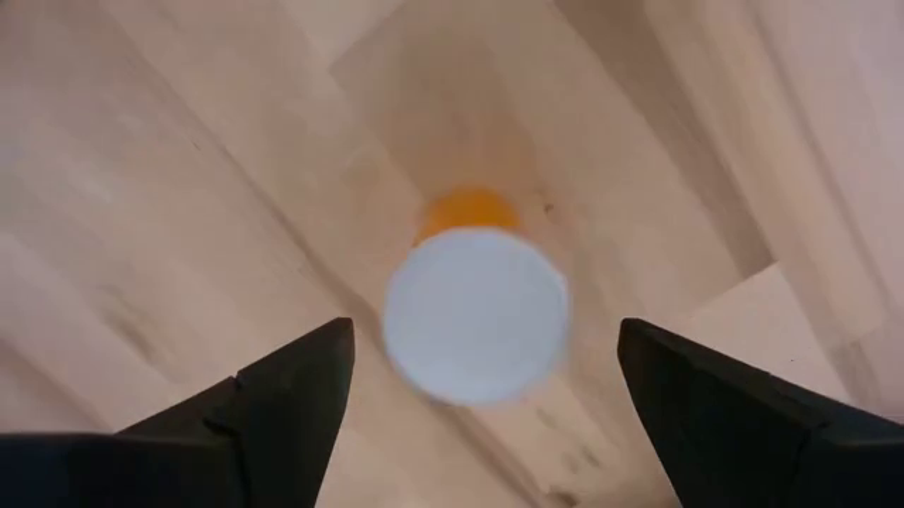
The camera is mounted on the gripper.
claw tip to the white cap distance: 0.3 in.
